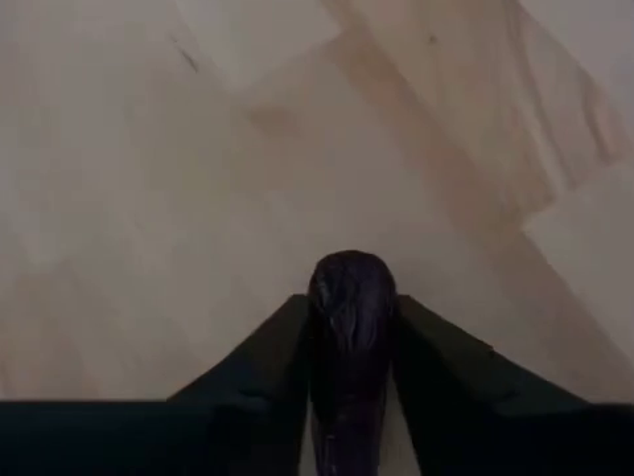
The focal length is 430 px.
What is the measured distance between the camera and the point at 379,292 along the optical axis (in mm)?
98

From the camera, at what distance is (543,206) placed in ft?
0.385

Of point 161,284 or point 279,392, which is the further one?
point 161,284

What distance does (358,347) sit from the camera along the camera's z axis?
9.4 cm

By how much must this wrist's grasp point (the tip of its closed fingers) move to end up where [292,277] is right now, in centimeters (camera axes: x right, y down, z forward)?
(-1.7, -1.0, 0.8)

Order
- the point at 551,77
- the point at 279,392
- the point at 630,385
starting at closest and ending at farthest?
the point at 279,392
the point at 630,385
the point at 551,77

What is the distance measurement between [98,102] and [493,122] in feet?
0.402

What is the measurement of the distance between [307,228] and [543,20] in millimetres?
99

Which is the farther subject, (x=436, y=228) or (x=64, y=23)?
(x=64, y=23)

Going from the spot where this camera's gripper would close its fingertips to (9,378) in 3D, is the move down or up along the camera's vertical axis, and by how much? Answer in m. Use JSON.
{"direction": "down", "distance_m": 0.018}

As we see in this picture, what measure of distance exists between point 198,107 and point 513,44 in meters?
0.100

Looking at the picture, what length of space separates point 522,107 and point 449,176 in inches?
1.23

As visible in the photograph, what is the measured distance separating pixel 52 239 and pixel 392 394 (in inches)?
4.18

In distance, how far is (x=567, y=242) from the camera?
11.4 centimetres

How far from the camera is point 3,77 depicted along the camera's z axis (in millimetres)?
142

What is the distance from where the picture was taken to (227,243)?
4.76 inches

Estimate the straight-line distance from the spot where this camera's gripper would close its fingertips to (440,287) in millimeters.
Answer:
24

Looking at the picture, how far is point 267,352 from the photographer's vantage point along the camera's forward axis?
0.073 metres

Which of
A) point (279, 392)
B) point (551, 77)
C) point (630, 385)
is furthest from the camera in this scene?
point (551, 77)

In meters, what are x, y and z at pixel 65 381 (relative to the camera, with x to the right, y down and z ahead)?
(-0.068, 0.038, 0.114)

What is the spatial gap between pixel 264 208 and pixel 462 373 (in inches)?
2.93

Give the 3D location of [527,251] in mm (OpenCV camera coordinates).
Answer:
(57, 4, 114)

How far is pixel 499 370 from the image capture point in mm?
67

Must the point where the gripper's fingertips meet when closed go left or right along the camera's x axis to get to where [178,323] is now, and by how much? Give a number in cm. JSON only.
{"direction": "left", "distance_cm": 4.8}

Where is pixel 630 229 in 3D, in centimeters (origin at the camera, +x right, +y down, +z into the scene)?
(8.5, -0.2, 11.4)

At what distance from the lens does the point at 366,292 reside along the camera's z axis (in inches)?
3.82

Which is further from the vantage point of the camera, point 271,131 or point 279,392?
point 271,131
